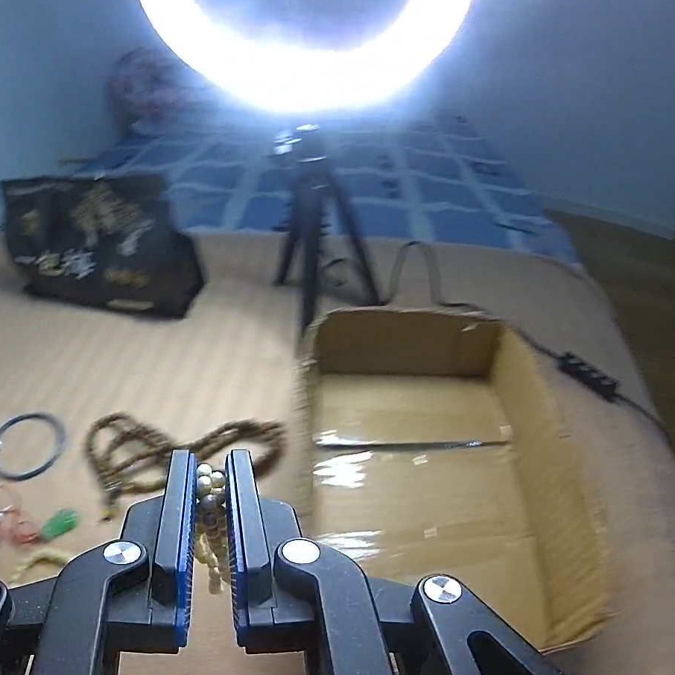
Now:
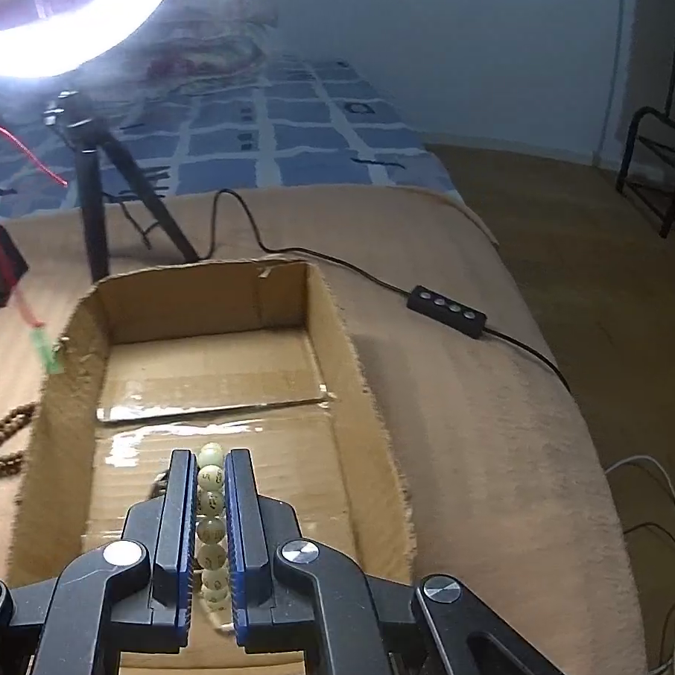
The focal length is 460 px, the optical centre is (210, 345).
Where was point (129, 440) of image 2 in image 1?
[352, 464]
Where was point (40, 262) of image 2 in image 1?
[220, 279]
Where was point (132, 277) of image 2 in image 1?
[355, 314]
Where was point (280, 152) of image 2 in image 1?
[426, 205]
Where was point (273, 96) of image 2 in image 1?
[405, 145]
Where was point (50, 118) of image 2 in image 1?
[284, 147]
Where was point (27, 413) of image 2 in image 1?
[242, 429]
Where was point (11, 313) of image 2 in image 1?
[197, 326]
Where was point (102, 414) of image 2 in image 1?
[318, 437]
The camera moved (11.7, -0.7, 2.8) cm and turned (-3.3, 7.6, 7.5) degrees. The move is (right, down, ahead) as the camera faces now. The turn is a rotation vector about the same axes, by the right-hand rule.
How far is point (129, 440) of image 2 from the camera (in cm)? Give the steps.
Same point in image 1: (352, 464)
Lens distortion: too large to triangulate
Estimated depth ≈ 28.9 cm
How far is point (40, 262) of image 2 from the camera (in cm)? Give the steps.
Same point in image 1: (220, 279)
Lens distortion: too large to triangulate
Estimated depth ≈ 47.6 cm
